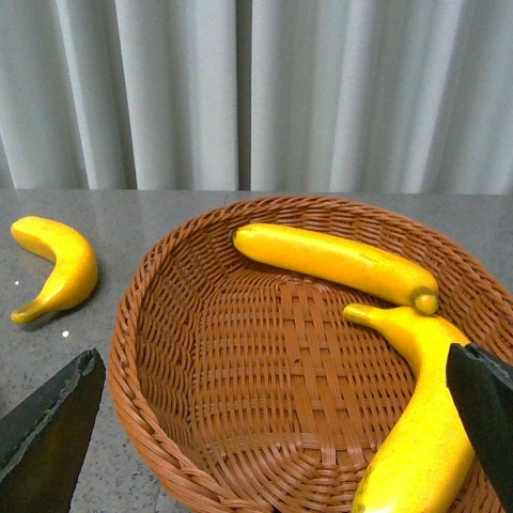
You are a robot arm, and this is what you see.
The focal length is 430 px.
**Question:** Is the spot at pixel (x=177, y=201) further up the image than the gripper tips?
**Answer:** Yes

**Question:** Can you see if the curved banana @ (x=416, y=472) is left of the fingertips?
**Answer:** No

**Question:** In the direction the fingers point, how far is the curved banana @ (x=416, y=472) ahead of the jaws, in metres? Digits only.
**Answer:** 0.045

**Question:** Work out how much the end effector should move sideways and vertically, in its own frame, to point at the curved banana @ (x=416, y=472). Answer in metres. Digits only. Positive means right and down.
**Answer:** 0.079, 0.114

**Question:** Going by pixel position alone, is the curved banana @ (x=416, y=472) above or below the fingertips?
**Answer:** Below

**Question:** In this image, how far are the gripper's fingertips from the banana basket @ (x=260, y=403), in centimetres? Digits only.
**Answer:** 19.1

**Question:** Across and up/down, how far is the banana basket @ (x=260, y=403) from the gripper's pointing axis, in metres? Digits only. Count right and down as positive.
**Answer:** 0.013, 0.149

